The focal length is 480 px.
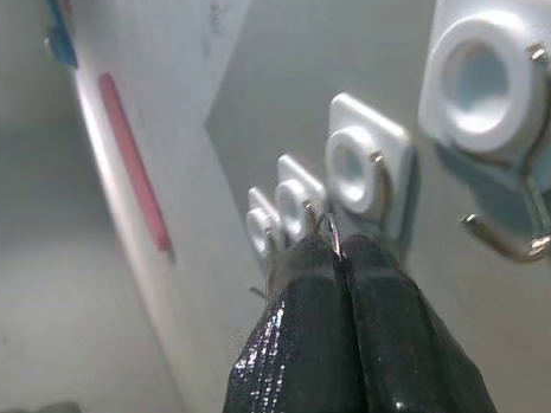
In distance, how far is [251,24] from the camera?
0.700 feet

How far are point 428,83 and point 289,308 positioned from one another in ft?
0.238

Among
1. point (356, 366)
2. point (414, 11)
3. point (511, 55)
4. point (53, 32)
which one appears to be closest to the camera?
point (356, 366)

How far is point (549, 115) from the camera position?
0.090 metres

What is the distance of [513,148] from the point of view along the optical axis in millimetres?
97

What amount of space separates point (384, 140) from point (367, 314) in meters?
0.085

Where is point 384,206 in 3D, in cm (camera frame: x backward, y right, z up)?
(-15.2, 3.5, 0.0)

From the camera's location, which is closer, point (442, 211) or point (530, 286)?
point (530, 286)

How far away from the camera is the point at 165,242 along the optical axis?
0.694m

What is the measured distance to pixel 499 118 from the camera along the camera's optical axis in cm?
9.9

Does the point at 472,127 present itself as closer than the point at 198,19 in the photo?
Yes

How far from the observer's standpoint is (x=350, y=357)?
0.062 m

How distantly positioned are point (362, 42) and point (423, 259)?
0.068 m

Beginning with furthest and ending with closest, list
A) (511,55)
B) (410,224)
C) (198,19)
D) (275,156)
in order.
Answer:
(198,19)
(275,156)
(410,224)
(511,55)

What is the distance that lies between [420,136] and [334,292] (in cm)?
7.6

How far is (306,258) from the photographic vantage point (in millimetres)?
82

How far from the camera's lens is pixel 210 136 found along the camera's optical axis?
329 millimetres

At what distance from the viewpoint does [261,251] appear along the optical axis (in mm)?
281

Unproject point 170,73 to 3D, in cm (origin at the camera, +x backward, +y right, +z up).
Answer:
(-38.1, -8.0, 10.2)

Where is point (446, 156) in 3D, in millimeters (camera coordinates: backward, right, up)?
(-125, 45, 13)

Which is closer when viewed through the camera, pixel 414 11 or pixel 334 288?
pixel 334 288

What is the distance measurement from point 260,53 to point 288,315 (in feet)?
0.551

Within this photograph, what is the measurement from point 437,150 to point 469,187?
0.014m
